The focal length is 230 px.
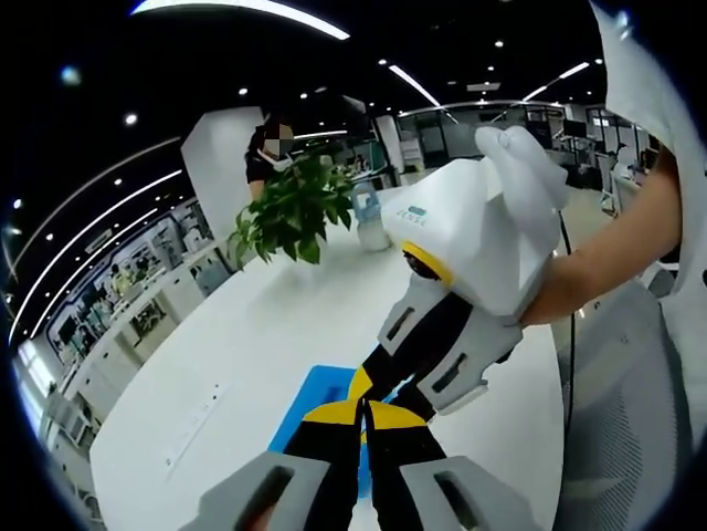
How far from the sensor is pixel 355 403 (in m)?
0.107

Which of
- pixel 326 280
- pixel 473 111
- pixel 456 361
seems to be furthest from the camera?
pixel 473 111

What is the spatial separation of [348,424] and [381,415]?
0.018 m

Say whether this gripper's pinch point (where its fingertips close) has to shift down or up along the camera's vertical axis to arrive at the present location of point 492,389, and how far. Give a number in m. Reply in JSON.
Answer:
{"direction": "down", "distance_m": 0.082}

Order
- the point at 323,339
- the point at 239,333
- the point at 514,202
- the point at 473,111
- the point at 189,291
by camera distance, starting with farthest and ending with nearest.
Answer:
the point at 473,111
the point at 189,291
the point at 239,333
the point at 323,339
the point at 514,202

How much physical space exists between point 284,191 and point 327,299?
303mm

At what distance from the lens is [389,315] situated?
166 mm

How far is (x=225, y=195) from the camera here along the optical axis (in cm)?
243.4

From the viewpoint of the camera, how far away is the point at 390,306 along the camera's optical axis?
0.474 meters

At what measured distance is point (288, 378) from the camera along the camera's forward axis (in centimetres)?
38.1

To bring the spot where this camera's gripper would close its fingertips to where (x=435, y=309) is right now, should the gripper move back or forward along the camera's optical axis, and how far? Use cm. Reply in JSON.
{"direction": "forward", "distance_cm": 2.1}

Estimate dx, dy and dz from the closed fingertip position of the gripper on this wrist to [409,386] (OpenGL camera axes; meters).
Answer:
(0.024, -0.005, -0.018)

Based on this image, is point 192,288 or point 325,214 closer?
point 325,214

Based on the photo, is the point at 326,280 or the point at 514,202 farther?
the point at 326,280

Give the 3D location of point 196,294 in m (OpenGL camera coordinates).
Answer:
(-1.779, -0.102, -1.976)

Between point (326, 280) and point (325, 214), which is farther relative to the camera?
point (326, 280)

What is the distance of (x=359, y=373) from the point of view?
0.532ft

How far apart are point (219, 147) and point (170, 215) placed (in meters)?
2.447

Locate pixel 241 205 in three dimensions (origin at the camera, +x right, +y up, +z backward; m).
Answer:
(-1.584, 1.016, -2.544)

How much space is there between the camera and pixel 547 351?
26.4cm

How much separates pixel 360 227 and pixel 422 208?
0.623 metres

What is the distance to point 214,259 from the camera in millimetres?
3230

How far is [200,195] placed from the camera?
7.957 feet

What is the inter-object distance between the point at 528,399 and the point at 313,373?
303 millimetres

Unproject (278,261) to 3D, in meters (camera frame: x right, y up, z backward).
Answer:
(-0.360, 0.097, -0.919)

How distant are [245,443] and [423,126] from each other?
579.1cm

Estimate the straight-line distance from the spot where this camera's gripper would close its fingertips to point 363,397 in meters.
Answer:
0.040
